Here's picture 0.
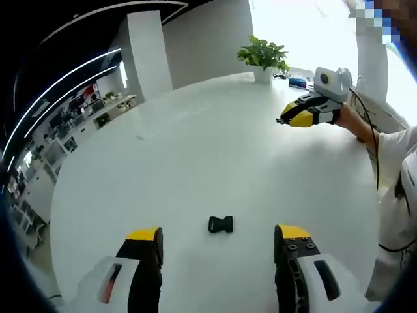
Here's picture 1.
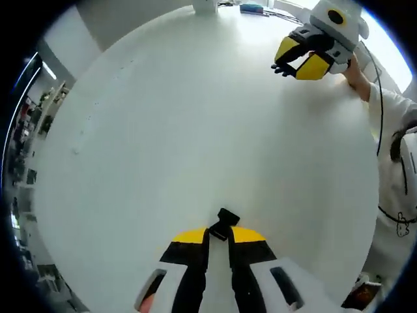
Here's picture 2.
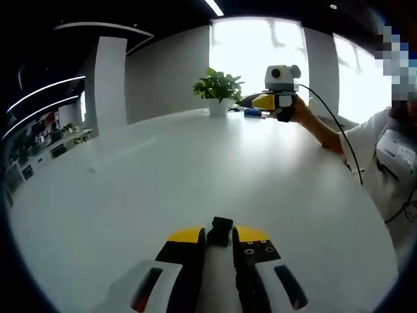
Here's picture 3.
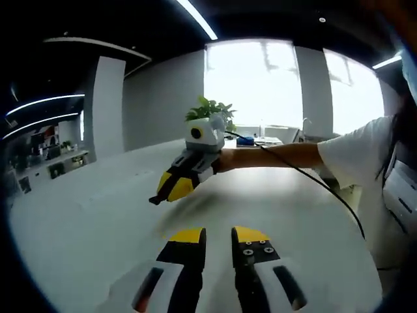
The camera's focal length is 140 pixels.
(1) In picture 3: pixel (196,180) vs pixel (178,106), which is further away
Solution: pixel (178,106)
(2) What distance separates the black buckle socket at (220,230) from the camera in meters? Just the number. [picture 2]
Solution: 0.115
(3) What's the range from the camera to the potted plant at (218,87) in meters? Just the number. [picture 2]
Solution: 0.860
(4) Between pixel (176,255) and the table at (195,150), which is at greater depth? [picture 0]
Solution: table at (195,150)
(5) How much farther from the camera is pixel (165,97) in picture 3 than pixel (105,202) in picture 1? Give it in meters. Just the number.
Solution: 2.448
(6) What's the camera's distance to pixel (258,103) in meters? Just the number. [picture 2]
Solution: 0.193
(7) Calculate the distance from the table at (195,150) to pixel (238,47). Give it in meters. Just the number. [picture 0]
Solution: 2.631
